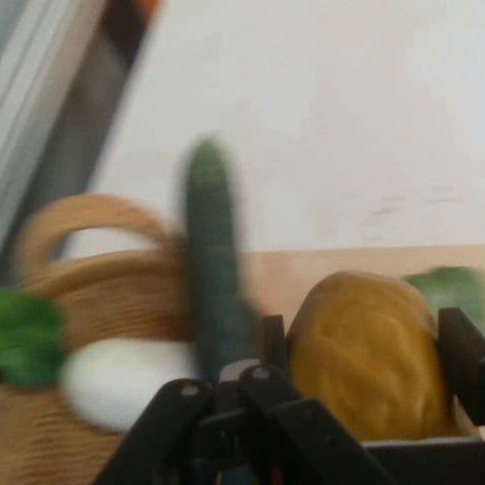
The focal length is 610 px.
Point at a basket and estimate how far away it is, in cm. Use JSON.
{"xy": [80, 273], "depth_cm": 43.9}
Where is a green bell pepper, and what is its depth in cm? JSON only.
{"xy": [448, 288], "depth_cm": 38.6}
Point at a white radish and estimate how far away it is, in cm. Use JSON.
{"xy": [120, 379], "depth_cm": 38.8}
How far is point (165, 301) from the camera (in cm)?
45.2
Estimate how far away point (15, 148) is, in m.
0.648
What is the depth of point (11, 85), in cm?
67.1
